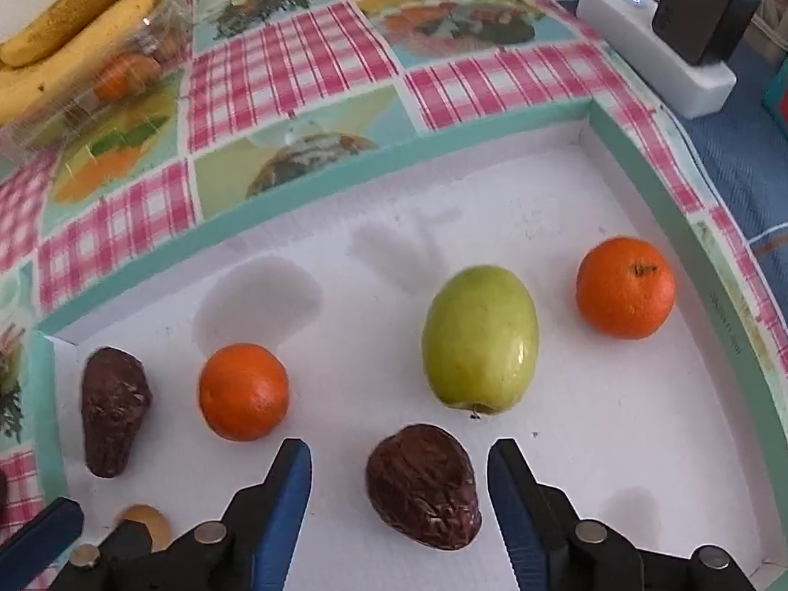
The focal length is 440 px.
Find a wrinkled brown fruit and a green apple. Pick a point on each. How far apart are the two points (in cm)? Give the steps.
Wrinkled brown fruit: pixel (419, 473), depth ≈ 12.7 cm
Green apple: pixel (482, 332), depth ≈ 13.0 cm
Offset across the image ≈ 4.7 cm
Depth offset = 13.0 − 12.7 = 0.3 cm
Total distance = √(offset across the image² + depth offset²) = √(4.7² + 0.3²) = 4.7 cm
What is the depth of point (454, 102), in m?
0.20
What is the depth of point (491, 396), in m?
0.13
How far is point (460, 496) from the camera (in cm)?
12.7
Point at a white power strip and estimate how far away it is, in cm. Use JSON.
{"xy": [612, 5], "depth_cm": 19.2}
